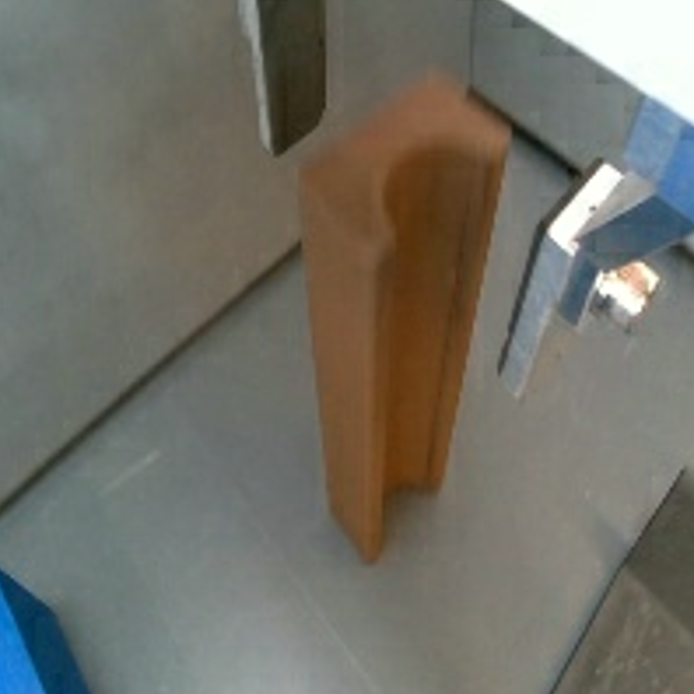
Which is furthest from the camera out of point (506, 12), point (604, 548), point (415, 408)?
point (506, 12)

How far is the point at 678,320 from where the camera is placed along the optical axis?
293 millimetres

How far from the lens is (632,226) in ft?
0.314

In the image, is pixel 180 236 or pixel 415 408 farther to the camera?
pixel 180 236

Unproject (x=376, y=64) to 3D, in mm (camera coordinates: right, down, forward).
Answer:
(18, -130, 336)

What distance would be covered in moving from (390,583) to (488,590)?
4.2 cm

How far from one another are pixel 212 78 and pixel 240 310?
0.093 m

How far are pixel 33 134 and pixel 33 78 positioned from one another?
0.74 inches

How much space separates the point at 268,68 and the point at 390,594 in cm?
17.0

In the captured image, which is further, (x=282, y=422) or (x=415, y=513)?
(x=282, y=422)

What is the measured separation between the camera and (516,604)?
231 mm

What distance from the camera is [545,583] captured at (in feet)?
0.770

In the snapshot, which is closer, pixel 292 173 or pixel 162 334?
pixel 162 334

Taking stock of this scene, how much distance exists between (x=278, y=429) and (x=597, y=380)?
0.164 m

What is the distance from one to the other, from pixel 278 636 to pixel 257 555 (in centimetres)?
2.8

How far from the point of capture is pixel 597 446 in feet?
0.861

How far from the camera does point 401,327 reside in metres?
0.189

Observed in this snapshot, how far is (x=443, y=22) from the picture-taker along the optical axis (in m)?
0.359

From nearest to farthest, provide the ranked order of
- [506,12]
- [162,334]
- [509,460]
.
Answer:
[509,460], [162,334], [506,12]

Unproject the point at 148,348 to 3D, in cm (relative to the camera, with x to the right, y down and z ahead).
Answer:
(-10.0, 0.1, 27.9)

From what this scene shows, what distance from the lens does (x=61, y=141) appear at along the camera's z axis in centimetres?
25.4

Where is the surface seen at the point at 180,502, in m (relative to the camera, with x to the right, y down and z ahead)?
(-0.077, 0.054, 0.256)

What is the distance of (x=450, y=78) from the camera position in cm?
36.5
